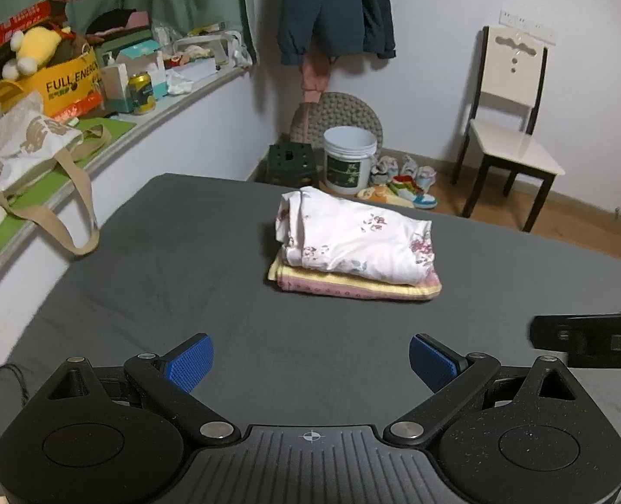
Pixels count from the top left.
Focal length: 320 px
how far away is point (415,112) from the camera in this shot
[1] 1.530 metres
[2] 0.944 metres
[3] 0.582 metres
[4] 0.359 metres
[1]
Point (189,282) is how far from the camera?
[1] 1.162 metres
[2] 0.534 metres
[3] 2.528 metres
[2]
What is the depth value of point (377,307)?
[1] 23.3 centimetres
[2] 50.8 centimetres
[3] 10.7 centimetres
[2]
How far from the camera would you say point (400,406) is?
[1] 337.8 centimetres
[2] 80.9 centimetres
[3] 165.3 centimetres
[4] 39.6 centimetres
[4]
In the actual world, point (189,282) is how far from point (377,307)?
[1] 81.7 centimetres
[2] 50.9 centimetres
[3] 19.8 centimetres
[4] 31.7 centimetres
[4]
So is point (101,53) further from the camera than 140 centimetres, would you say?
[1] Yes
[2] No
[2]
